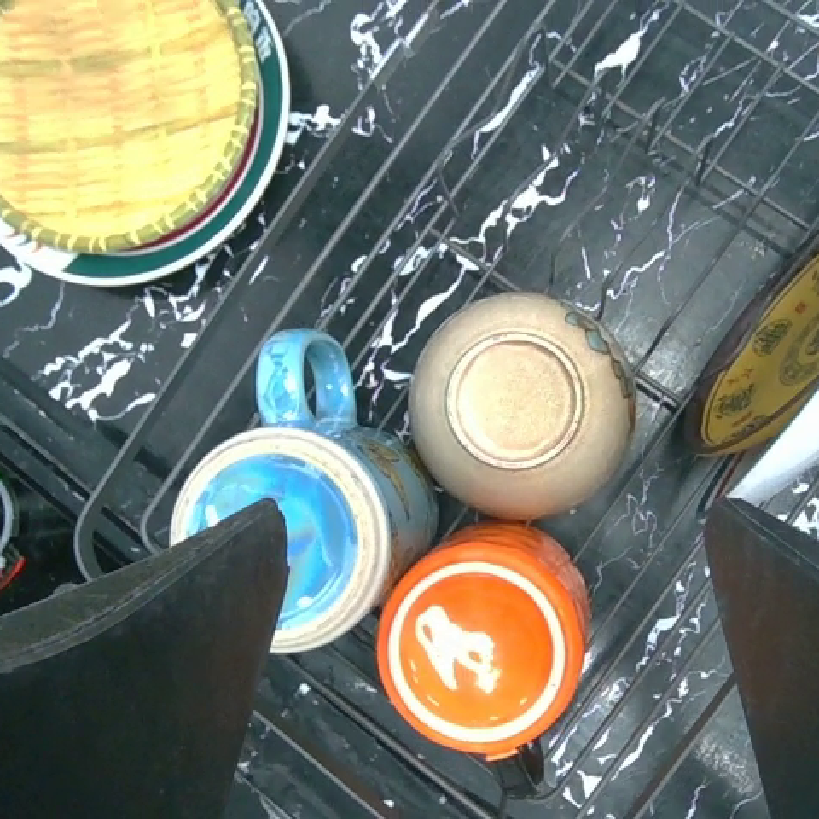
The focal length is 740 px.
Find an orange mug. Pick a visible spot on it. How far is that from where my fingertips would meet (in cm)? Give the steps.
Where the fingertips would meet: at (498, 512), depth ≈ 14.9 cm
Orange mug: at (483, 618), depth ≈ 28.9 cm
Ahead = object depth - fingertip depth = 28.9 - 14.9 = 14.0 cm
Right of the fingertips ≈ -0.8 cm
Down from the fingertips ≈ 6.0 cm
Straight-line distance = √(ahead² + right² + down²) = √(14.0² + (-0.8)² + 6.0²) = 15.3 cm
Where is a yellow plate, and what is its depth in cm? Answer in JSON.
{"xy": [811, 314], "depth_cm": 34.0}
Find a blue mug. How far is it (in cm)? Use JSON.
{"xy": [343, 478], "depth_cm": 26.8}
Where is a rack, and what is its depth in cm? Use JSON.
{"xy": [594, 178], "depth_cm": 40.4}
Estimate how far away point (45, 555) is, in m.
0.418
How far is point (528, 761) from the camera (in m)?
0.338
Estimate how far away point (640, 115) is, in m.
0.402
